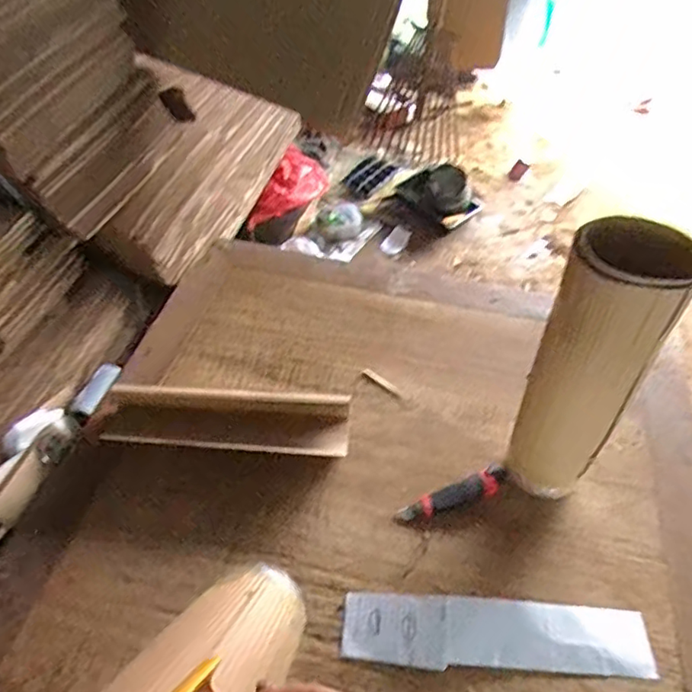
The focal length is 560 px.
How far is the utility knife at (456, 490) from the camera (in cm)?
83.6
